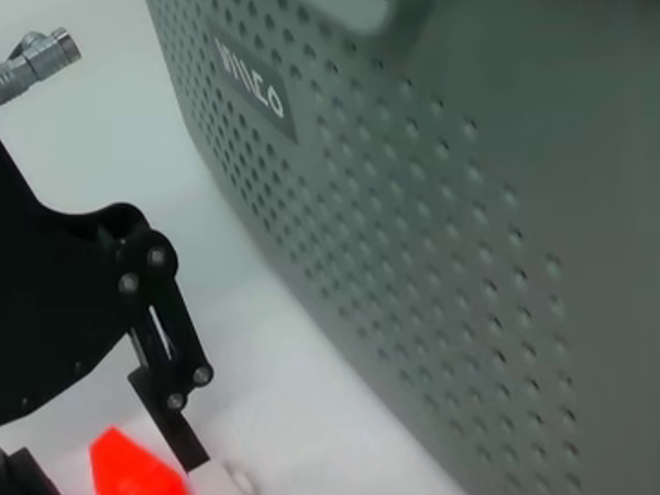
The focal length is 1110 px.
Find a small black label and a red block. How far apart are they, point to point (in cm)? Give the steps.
Small black label: at (255, 77), depth ≈ 30.6 cm
Red block: at (142, 490), depth ≈ 31.5 cm
Difference in the image plane ≈ 12.1 cm
Depth difference = 31.5 − 30.6 = 0.9 cm
Total distance = √(difference in the image plane² + depth difference²) = √(12.1² + 0.9²) = 12.1 cm
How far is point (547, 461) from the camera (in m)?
0.24
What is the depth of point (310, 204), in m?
0.31
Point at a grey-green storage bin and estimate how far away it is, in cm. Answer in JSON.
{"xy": [525, 173], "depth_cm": 19.7}
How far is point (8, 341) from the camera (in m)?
0.26
